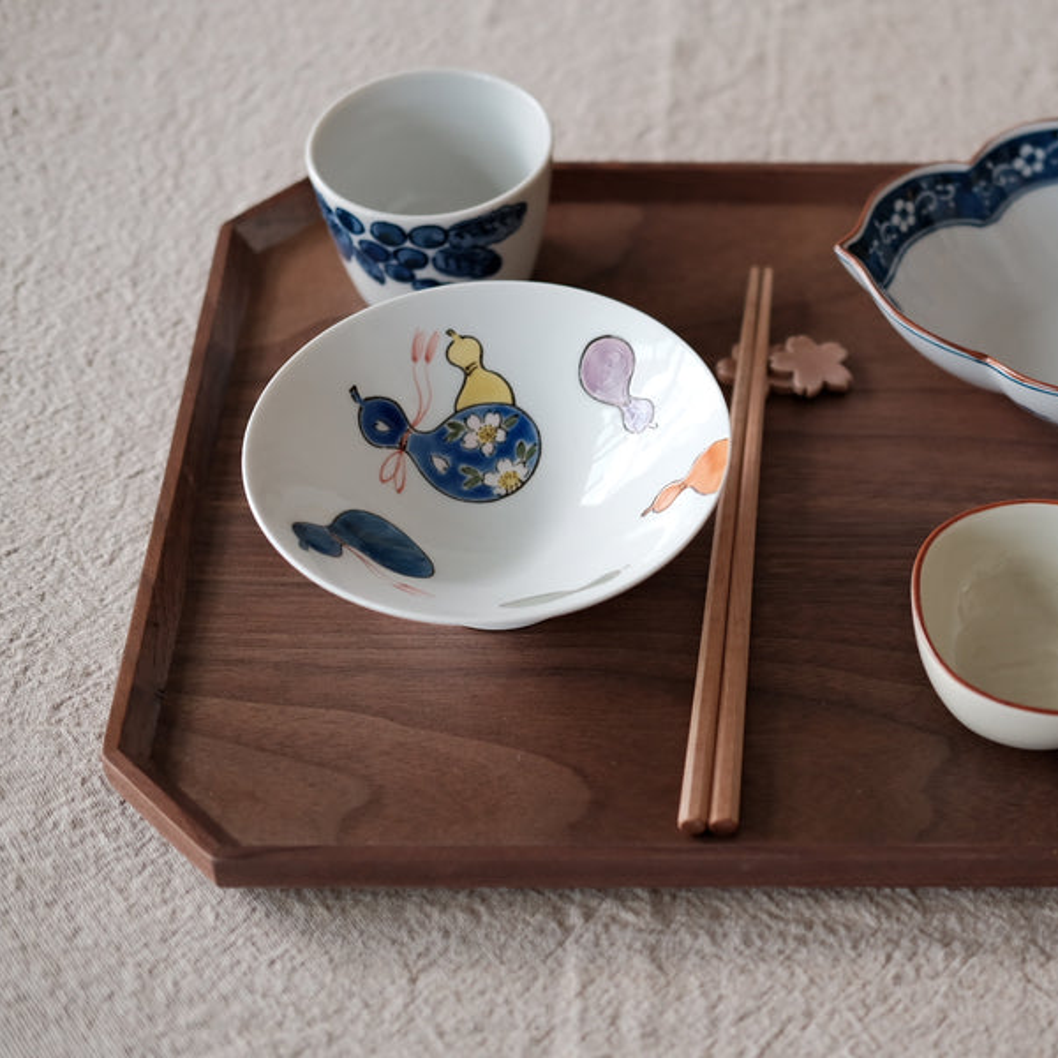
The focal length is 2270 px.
how big is the small white plate at pixel (485, 452) lengthwise
Answer in metres.
~0.15 m
